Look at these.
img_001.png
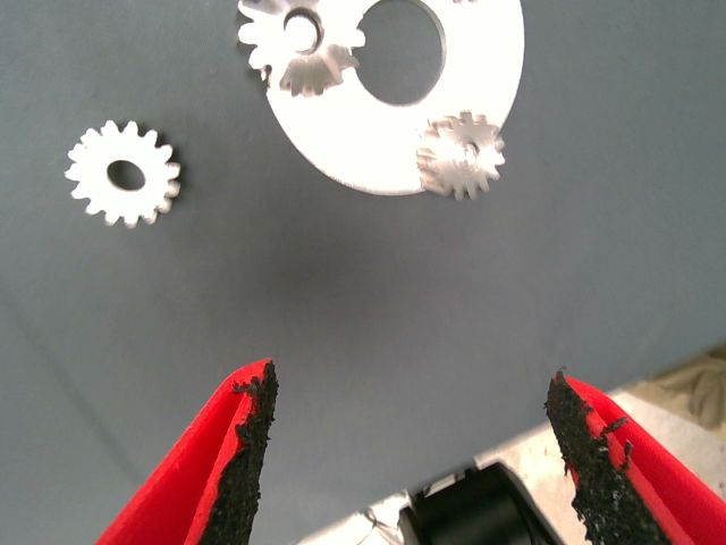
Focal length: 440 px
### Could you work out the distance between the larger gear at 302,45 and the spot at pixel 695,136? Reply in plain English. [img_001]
Close to 27.9 centimeters.

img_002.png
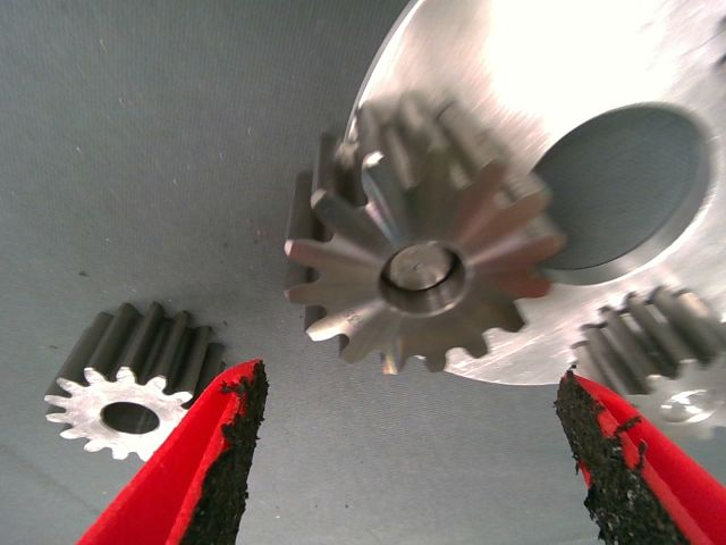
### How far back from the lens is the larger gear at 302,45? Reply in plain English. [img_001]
The larger gear at 302,45 sits about 20.8 centimeters away.

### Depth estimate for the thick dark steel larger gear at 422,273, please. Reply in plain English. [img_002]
It's 8.8 centimeters away.

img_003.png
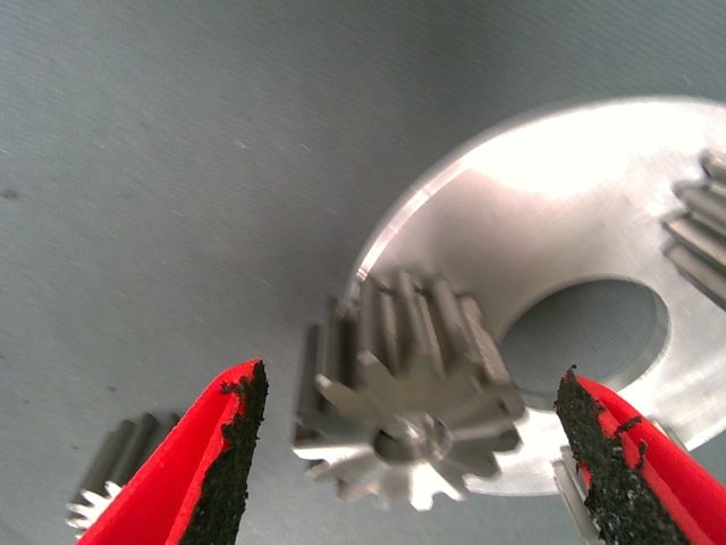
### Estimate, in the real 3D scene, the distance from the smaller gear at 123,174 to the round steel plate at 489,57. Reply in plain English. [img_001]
About 19.1 centimeters, straight-line.

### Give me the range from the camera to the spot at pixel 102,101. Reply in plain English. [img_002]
Approximately 9.7 centimeters.

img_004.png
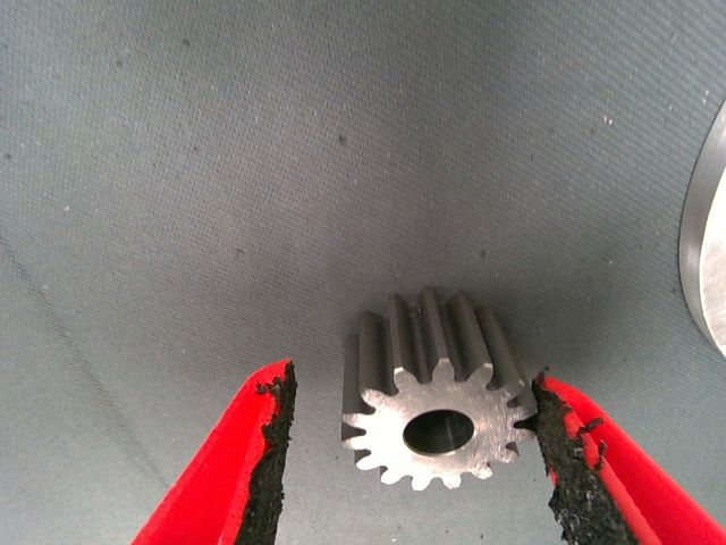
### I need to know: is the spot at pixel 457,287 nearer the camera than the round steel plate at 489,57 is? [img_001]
no

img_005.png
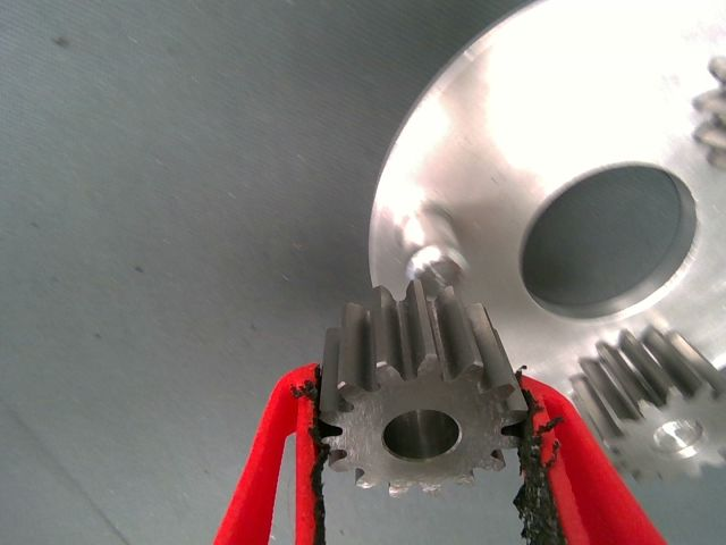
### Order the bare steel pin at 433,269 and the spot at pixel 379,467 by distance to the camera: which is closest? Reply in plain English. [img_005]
Looks like the spot at pixel 379,467.

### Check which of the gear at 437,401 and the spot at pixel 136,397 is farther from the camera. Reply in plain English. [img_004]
the spot at pixel 136,397

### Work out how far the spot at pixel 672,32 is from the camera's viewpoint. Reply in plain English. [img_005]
Looks like 10.3 centimeters.

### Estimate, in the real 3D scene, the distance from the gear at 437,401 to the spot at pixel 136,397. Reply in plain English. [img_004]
roughly 9.2 centimeters

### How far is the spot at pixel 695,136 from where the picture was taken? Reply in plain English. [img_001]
Estimated at 30.7 centimeters.

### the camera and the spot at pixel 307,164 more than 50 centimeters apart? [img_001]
no

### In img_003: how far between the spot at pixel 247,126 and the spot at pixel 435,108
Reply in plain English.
About 4.3 centimeters, straight-line.

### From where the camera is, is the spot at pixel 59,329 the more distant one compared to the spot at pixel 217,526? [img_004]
yes

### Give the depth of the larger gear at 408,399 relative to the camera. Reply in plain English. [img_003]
Close to 8.5 centimeters.

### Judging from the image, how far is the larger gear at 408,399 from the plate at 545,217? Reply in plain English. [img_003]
Looks like 5.6 centimeters.

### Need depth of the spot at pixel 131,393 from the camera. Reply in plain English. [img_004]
Somewhere near 12.7 centimeters.

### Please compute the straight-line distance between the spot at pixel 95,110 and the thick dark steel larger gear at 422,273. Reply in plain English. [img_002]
Approximately 8.1 centimeters.

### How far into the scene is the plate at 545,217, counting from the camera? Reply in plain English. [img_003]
It's roughly 10.7 centimeters from the lens.

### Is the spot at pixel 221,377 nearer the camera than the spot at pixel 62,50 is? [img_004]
no

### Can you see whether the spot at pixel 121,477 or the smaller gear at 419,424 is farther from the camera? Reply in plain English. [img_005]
Farther: the spot at pixel 121,477

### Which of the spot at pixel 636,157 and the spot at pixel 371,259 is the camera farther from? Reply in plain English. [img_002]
The spot at pixel 636,157 is further away.

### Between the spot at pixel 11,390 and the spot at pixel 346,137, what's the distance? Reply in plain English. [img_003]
13.0 centimeters or so.

